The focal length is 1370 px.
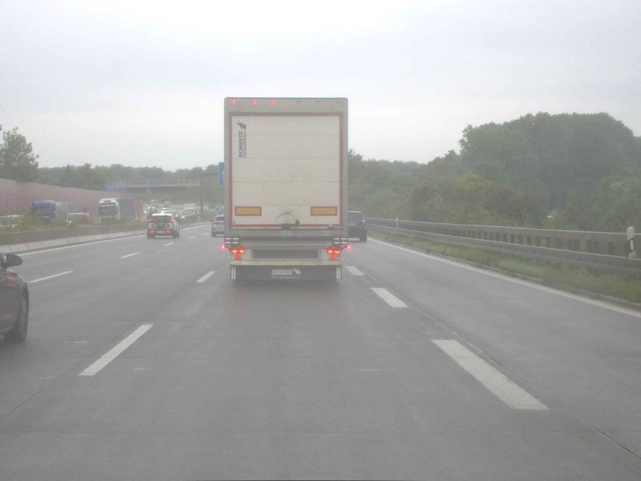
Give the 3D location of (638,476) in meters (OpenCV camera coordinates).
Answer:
(1.91, 1.41, 8.28)

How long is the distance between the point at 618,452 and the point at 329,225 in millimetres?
18840

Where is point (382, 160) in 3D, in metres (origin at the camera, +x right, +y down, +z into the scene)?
(1.25, -1.61, 27.72)

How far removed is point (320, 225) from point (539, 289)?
4650 millimetres

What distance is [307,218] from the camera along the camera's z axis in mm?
27800

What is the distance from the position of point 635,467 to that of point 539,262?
27673mm

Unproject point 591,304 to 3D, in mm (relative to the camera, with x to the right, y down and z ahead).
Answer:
(4656, 1083, 23731)

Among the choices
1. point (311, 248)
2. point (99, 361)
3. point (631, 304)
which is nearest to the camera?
point (99, 361)

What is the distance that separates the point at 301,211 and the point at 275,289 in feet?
5.38

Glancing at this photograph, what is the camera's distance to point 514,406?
11.2 metres

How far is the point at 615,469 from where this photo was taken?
8.37 m

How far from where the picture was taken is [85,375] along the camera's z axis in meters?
13.2

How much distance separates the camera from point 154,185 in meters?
27.5

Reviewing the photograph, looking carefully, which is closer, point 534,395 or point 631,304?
point 534,395

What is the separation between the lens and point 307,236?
27.8 meters

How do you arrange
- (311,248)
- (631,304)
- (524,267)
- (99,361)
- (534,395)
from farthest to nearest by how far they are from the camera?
(524,267) > (311,248) > (631,304) > (99,361) > (534,395)

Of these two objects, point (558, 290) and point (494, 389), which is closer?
point (494, 389)

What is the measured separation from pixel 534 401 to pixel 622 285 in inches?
555

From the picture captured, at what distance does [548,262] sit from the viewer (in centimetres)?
3522

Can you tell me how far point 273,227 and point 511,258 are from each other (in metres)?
12.3

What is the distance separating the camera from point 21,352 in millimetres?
15104

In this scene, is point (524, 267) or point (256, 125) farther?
point (524, 267)

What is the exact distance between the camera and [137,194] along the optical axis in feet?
90.6
